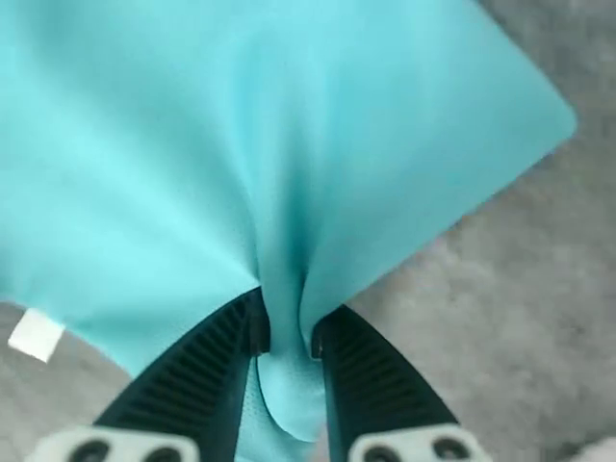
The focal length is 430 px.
Which of the surface at <466, 402> and the surface at <25, 270> is at the greater distance from the camera? I'd go with the surface at <466, 402>.
Tell me the distance between the camera and the surface at <82, 168>. Approximately 126mm.
Camera-to-surface at <170, 306> range? About 153mm from the camera.
Not the pixel distance, the real one: how far is the surface at <227, 219> from the surface at <170, 306>? Around 44mm.
Could you check if the surface at <34, 82> is closer to the camera than 240mm? (Y/N) Y
